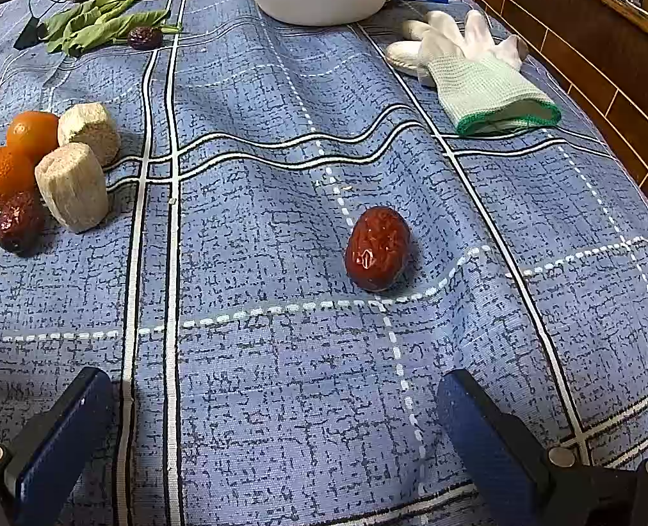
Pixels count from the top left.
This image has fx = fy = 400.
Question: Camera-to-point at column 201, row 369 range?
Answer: Approximately 11.2 cm

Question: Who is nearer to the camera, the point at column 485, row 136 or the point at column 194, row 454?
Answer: The point at column 194, row 454

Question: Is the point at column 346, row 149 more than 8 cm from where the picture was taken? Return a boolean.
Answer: True

